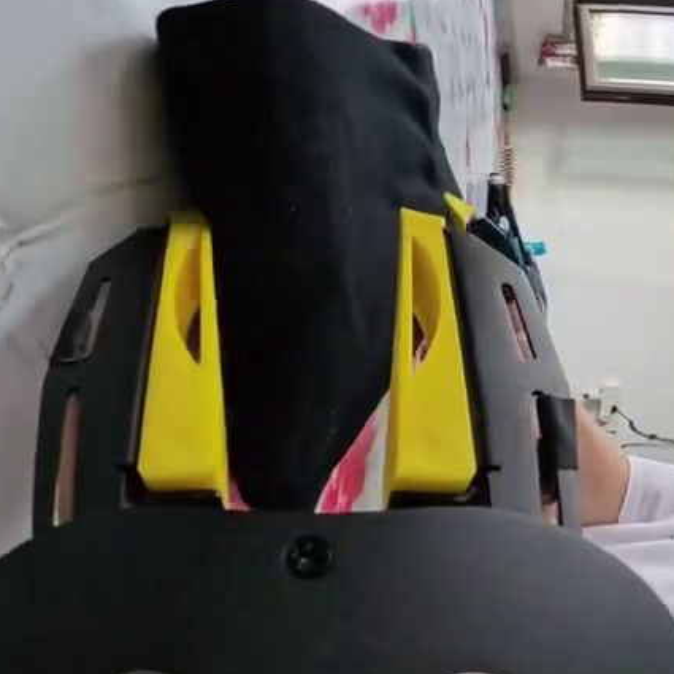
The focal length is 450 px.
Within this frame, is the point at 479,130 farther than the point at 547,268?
No

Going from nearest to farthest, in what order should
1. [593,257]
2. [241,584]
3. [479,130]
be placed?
[241,584] → [479,130] → [593,257]

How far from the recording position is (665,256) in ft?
7.028

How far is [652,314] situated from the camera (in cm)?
217.1

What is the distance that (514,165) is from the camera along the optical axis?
249.7 centimetres

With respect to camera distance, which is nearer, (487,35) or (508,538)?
(508,538)

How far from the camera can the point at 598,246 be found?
2300 millimetres

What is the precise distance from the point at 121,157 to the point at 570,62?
281.2 cm

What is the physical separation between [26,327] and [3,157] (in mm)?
52

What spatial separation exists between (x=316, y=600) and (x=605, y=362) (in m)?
2.666

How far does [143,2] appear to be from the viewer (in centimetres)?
12.3

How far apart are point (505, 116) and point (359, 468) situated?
268.0 cm

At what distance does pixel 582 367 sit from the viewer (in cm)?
231.3

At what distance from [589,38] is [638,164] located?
801 millimetres

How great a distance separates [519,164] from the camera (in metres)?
2.485

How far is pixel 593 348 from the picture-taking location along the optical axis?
7.524ft

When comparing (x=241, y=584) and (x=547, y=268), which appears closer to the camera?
(x=241, y=584)

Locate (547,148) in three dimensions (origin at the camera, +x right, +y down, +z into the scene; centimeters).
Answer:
(133.5, -109.7, 241.5)

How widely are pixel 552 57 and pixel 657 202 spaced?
3.501 ft

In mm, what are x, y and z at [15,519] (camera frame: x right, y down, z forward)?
(-104, 69, 124)

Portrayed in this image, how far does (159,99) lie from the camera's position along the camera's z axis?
14.7 centimetres

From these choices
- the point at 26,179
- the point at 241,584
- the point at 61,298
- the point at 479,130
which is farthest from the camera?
the point at 479,130

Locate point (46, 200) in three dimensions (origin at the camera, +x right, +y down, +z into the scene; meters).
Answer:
(-0.091, -0.037, 0.117)
